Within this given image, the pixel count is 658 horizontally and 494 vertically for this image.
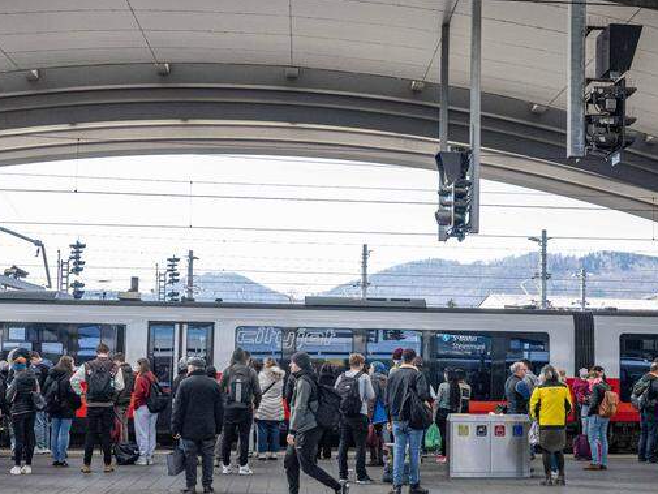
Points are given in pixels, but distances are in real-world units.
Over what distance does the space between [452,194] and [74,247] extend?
702 inches

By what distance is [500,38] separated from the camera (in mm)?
18328

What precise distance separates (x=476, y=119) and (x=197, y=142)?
12.4 m

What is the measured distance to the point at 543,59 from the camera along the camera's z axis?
1905 centimetres

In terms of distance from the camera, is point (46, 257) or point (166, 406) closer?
point (166, 406)

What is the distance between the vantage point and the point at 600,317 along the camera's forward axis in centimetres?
1776

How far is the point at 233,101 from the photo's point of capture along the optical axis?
2368 cm

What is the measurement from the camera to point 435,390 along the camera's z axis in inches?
664

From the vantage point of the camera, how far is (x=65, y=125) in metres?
24.1

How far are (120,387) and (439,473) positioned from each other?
4.41 meters

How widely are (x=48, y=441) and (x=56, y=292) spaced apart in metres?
3.60

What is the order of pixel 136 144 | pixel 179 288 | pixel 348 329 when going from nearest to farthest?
pixel 348 329
pixel 136 144
pixel 179 288

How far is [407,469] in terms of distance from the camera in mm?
11577

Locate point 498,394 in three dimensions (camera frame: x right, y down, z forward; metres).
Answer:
(2.95, 2.56, 17.50)

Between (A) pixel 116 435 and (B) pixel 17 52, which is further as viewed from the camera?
(B) pixel 17 52

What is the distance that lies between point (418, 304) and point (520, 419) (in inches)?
206

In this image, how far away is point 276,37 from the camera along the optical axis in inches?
766

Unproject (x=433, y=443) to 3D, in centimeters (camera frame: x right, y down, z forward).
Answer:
(161, 303, 1550)

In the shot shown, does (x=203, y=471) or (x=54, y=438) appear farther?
(x=54, y=438)

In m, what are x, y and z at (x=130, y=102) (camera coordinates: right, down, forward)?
(-4.40, -3.22, 23.64)

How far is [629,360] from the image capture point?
17.7 meters

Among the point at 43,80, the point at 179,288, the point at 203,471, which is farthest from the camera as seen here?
the point at 179,288

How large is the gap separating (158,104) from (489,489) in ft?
49.1
